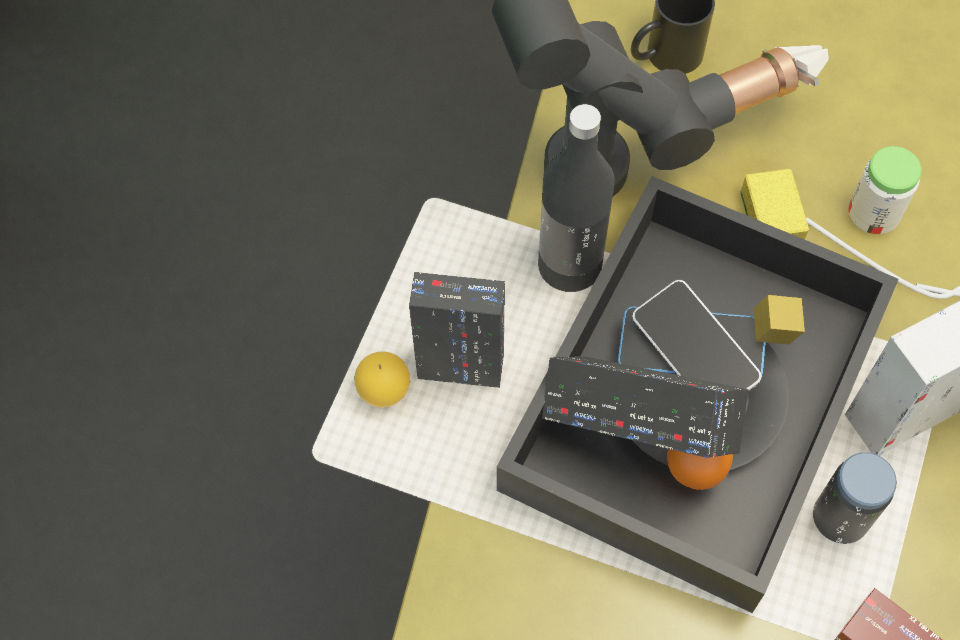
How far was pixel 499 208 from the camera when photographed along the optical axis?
2.59 meters

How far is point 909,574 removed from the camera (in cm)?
146.7

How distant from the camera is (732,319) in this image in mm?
1540

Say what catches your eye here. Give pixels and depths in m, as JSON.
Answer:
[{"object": "mug", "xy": [674, 36], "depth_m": 1.691}, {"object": "sponge", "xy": [775, 201], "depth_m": 1.627}]

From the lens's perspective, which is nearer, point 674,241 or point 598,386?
point 598,386

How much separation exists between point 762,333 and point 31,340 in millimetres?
1475

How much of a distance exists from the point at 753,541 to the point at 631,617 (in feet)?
0.51

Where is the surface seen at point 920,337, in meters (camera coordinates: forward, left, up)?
(1.365, -0.435, -0.017)

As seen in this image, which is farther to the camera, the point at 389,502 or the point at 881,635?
the point at 389,502

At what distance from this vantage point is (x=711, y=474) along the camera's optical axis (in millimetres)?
1438

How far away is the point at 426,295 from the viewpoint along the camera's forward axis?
1.41 meters

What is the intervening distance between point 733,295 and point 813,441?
0.684 ft

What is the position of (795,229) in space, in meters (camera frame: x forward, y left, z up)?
(1.609, -0.367, 0.105)

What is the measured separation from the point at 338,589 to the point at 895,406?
3.705ft

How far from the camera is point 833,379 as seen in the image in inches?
61.53

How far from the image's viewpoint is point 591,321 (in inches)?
60.81

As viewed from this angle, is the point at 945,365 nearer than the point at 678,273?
Yes

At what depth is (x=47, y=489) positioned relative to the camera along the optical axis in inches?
92.53
